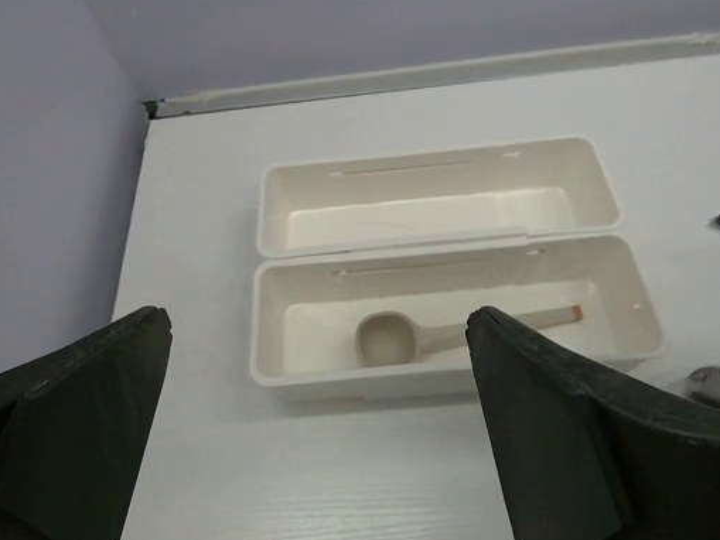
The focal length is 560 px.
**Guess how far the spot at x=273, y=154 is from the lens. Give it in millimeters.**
around 554 mm

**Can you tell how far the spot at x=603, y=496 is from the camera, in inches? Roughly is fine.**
around 3 in

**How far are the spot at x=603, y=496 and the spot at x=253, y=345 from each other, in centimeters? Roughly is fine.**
around 32 cm

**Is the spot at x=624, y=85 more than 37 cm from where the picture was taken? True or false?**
true

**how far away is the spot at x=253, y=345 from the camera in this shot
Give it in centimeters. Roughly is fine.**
around 38 cm

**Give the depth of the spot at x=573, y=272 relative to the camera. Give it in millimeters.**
around 438 mm

